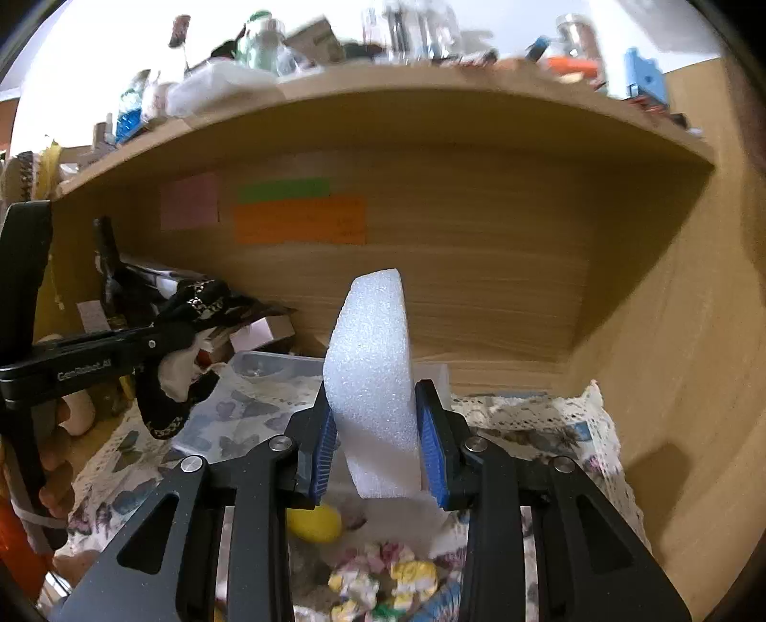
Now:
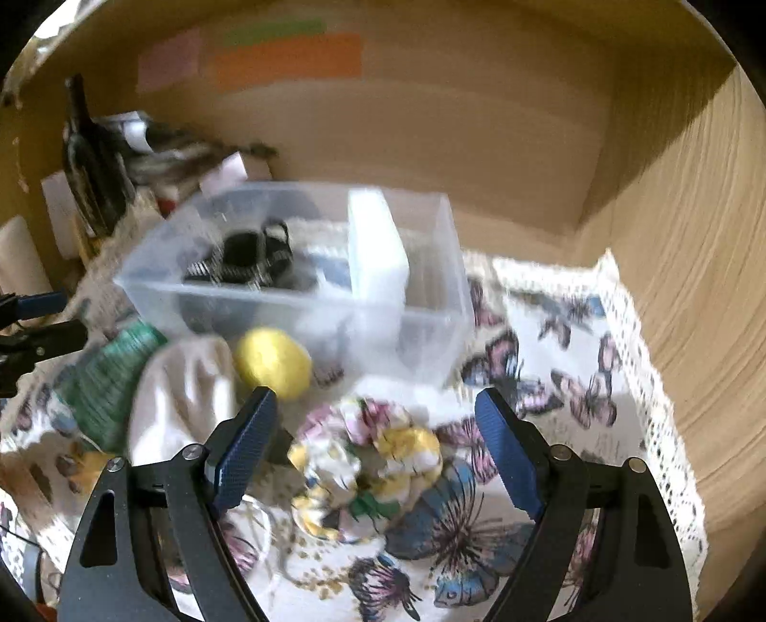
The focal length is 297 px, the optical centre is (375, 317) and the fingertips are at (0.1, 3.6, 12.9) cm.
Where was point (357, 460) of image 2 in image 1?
[377, 582]
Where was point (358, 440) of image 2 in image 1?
[377, 571]
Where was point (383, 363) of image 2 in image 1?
[395, 517]
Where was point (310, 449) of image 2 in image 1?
[343, 577]
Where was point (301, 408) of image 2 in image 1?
[335, 548]
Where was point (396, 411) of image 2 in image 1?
[404, 550]
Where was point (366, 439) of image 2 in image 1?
[383, 569]
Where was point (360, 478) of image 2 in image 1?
[378, 594]
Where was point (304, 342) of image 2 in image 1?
[334, 502]
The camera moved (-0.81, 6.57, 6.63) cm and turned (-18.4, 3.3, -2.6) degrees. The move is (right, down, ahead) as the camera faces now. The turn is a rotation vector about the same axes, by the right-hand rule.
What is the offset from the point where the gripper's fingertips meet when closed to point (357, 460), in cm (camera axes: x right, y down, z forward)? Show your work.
Match in image 1: (377, 582)
Lens distortion: too large to triangulate
Depth by eye ~ 14.3 cm
Right of the camera ~ -0.9 cm
Down from the camera ~ 7.5 cm
Offset = (right, down, depth) - fingertips = (-0.9, 7.5, 14.3) - (0.1, 3.6, 12.9) = (-1.0, 3.9, 1.4) cm
Between the fingers? no
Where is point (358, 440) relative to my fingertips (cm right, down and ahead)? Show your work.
Match in image 1: (377, 571)
Lens distortion: too large to triangulate
Depth by eye ~ 15.5 cm
Right of the camera ~ -0.9 cm
Down from the camera ~ 6.9 cm
Offset = (right, down, depth) - fingertips = (-0.9, 6.9, 15.5) - (0.1, 3.6, 12.9) = (-1.0, 3.3, 2.6) cm
Between the fingers? no
